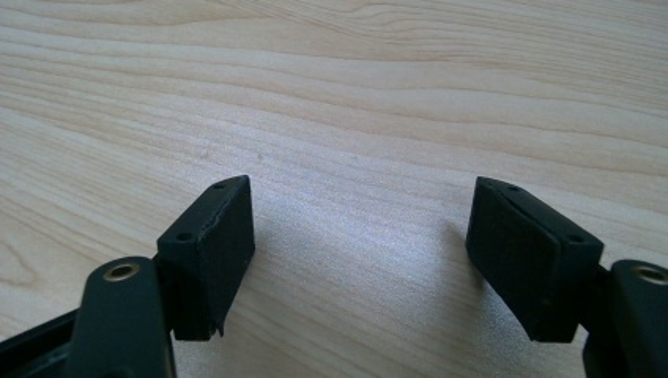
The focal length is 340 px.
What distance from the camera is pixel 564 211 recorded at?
0.113 meters

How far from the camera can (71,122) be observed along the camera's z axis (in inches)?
5.06

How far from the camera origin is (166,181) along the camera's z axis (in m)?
0.117

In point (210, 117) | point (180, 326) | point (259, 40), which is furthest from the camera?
point (259, 40)

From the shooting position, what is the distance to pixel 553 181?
0.118m

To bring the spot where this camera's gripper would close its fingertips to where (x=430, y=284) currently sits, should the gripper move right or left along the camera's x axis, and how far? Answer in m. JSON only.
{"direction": "right", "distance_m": 0.020}

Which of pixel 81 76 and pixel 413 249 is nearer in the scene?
pixel 413 249

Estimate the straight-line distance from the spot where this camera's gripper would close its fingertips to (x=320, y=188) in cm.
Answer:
1.6

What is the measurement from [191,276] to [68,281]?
65mm

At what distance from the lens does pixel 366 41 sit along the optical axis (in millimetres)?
150

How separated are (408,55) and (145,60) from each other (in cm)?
11.2

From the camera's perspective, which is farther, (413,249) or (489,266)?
(413,249)

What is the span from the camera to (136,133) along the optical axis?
126 millimetres

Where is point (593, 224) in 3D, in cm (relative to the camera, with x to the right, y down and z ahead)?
(8.5, 1.1, 11.1)

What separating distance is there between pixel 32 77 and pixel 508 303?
0.617 ft

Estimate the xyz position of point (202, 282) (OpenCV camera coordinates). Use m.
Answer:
(-0.024, 0.017, 0.064)

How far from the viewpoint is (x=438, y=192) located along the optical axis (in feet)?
0.378

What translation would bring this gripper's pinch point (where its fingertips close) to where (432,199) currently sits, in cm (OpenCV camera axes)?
(2.4, -0.5, 0.2)

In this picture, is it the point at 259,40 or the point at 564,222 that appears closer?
the point at 564,222

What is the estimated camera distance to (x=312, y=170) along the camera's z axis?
0.119 metres

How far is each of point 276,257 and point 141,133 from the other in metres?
0.072

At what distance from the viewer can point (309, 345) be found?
0.305 ft

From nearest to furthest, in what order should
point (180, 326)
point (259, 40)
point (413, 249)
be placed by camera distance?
point (180, 326), point (413, 249), point (259, 40)

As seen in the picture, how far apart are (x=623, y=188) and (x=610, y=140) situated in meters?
0.020

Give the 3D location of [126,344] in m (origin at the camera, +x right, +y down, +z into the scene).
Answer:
(-0.029, 0.022, 0.047)

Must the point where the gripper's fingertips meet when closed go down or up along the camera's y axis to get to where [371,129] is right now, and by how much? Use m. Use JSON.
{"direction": "up", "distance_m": 0.031}

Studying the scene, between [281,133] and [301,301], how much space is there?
6.1cm
